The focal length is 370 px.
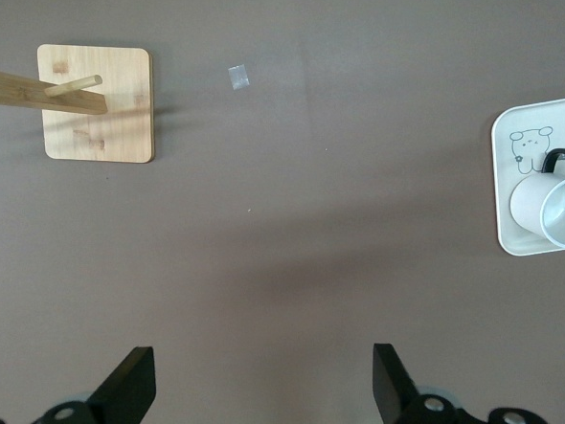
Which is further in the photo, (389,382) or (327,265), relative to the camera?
(327,265)

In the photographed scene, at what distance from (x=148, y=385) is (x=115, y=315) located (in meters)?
0.522

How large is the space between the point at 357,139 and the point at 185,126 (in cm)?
25.2

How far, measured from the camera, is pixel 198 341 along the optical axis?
1.995ft

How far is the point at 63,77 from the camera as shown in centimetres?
53.3

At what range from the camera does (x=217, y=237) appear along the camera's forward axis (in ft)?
1.883

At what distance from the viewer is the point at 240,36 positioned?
518 mm

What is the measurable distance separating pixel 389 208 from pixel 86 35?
1.647 ft

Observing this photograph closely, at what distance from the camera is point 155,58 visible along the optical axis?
530mm

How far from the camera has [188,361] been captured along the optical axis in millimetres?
616

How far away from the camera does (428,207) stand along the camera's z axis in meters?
0.548

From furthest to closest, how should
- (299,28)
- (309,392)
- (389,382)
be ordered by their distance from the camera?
1. (309,392)
2. (299,28)
3. (389,382)

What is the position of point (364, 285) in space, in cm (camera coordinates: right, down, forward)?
(12.8, 11.5, 57.5)

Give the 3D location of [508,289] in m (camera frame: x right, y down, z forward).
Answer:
(0.352, 0.120, 0.564)

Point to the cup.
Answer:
(554,205)

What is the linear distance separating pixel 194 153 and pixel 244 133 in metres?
0.080

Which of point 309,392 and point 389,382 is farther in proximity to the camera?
point 309,392

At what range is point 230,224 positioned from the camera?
1.867 ft
